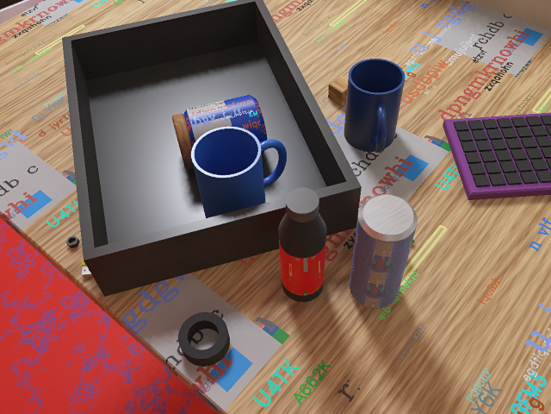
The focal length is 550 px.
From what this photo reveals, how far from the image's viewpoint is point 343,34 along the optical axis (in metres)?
0.890

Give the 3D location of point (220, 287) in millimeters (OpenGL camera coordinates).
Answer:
(-61, -90, -613)

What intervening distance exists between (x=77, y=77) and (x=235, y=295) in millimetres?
394

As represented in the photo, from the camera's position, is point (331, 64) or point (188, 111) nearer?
point (188, 111)

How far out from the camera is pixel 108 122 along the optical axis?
0.783m

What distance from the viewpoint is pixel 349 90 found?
26.71 inches

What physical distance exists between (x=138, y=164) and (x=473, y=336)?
459mm

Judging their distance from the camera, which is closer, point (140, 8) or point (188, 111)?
point (188, 111)

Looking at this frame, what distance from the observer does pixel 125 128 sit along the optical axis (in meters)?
0.773

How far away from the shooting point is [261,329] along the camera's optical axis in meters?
0.580

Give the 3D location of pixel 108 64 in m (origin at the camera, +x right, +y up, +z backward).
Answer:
(-0.255, 0.217, -0.833)

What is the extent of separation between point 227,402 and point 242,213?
0.189m

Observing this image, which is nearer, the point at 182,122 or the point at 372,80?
the point at 182,122

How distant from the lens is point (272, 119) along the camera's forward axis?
77.2 cm

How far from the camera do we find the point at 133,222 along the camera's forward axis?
67.0 centimetres

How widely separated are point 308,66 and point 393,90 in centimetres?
22.2

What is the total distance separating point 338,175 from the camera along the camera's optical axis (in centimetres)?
62.7

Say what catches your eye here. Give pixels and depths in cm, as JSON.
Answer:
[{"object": "mug", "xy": [230, 159], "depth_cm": 65.5}, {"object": "bottle", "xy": [302, 246], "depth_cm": 51.5}, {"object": "block", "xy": [338, 90], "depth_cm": 76.8}]
